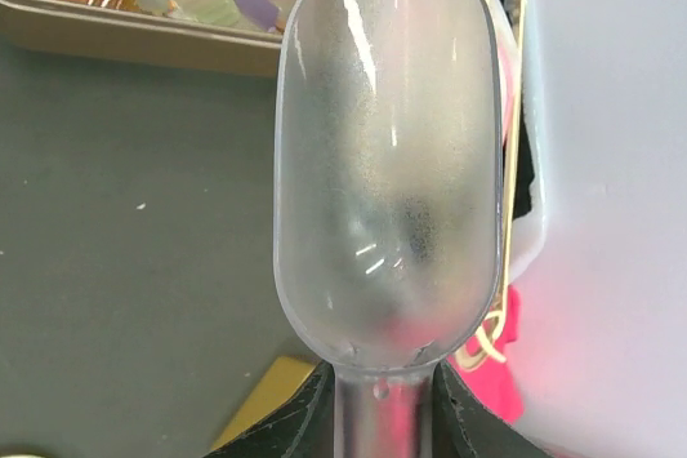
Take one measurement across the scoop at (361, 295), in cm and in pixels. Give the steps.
Real size ≈ 5.3 cm
Opposite edges: (279, 295), (491, 295)
Size in the image = 491 - 279 = 212 px
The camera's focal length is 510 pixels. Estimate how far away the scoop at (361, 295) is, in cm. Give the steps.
Depth = focal length · real size / size in the image = 510 · 5.3 / 212 = 12.8 cm
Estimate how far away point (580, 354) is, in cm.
67.5
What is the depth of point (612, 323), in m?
0.619
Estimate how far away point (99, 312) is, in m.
0.352
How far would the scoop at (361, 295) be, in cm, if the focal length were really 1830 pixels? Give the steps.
Depth = focal length · real size / size in the image = 1830 · 5.3 / 212 = 45.8 cm
